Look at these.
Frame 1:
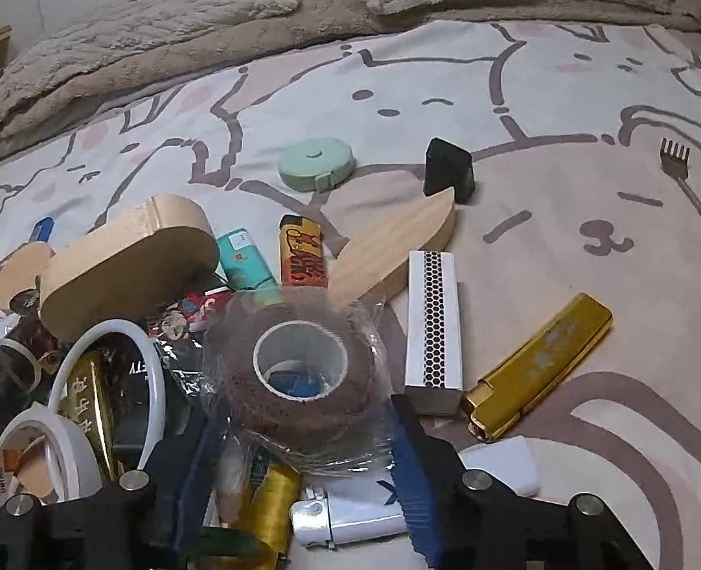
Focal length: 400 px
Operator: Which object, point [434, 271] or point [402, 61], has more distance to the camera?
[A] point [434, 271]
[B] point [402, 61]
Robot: [B]
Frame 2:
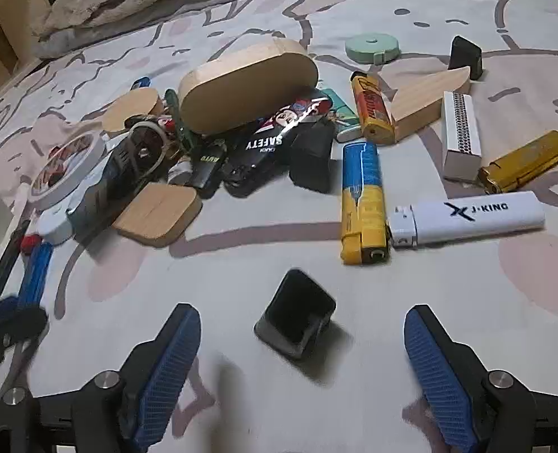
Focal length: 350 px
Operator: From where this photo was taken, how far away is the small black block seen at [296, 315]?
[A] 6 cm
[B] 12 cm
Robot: [B]
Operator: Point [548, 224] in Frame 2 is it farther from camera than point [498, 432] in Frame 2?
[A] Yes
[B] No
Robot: [A]
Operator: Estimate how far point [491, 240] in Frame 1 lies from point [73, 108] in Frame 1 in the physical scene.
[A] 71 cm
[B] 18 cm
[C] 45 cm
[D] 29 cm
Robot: [A]
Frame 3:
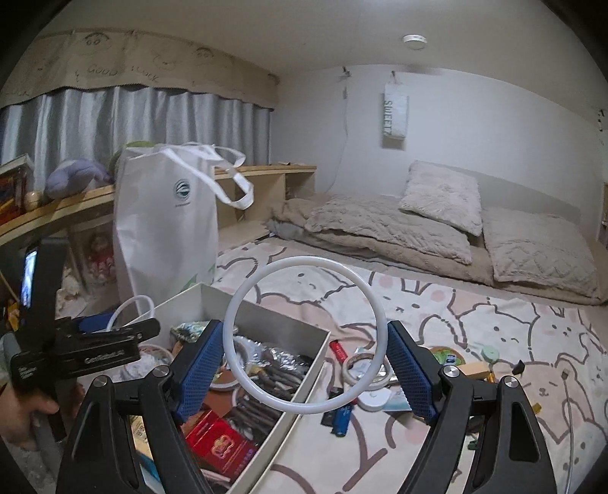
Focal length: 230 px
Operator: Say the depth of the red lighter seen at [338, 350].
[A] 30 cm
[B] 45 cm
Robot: [B]
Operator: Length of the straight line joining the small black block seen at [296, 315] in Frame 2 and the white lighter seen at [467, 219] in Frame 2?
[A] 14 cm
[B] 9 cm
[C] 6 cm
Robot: [B]
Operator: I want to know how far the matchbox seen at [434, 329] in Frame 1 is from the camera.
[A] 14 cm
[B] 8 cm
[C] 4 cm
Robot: [A]
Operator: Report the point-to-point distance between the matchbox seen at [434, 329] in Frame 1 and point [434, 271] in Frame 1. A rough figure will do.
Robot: 3 cm
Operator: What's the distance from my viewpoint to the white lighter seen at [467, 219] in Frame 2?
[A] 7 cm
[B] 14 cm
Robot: [B]
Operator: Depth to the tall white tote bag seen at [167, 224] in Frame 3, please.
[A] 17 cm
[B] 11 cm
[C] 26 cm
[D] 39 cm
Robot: [D]
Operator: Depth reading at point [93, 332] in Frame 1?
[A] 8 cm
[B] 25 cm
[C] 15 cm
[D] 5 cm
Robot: [C]
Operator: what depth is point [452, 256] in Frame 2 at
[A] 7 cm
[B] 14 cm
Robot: [B]
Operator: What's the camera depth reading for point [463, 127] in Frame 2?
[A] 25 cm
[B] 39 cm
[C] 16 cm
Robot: [C]
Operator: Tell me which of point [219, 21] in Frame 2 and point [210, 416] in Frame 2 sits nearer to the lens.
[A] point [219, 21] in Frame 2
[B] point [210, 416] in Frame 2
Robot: [B]
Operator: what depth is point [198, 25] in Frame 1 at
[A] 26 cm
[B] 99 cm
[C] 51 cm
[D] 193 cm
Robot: [C]
